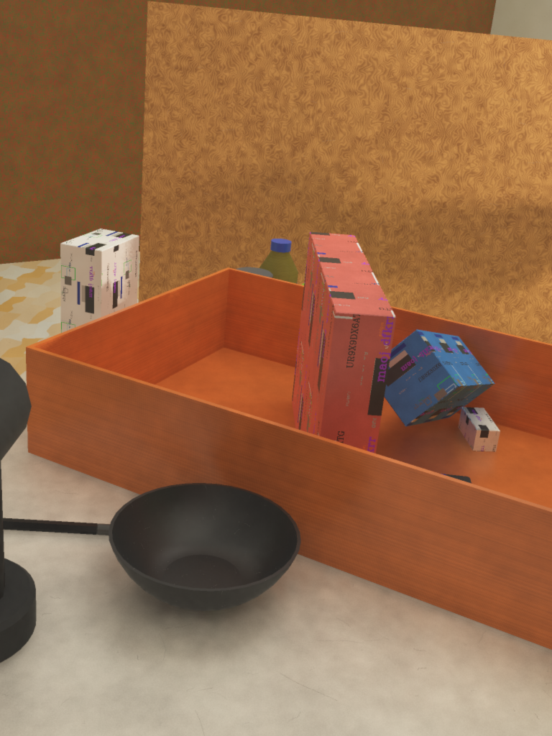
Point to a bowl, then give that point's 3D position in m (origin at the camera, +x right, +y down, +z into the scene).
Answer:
[203, 544], at (-0.065, 0.159, 0.779)

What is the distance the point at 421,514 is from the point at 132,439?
0.293m

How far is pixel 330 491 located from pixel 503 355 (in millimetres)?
399

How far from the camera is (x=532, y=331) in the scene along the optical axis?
1.522 meters

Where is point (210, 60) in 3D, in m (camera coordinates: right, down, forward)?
(-0.106, -0.502, 1.411)

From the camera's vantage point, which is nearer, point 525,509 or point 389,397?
point 525,509

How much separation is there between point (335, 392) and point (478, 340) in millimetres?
356

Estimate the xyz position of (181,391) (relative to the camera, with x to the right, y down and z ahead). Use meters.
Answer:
(-0.119, 0.029, 1.088)

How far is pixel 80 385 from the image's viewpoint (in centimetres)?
85.1

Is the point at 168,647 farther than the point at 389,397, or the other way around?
the point at 389,397

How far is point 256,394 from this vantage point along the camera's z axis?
3.604 feet

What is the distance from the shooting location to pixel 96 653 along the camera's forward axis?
2.123ft

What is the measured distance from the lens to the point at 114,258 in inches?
42.09

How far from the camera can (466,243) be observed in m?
1.477

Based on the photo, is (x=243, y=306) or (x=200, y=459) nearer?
(x=200, y=459)

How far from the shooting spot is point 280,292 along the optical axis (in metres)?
1.170

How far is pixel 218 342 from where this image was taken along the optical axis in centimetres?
122.3

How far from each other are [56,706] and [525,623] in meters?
0.369
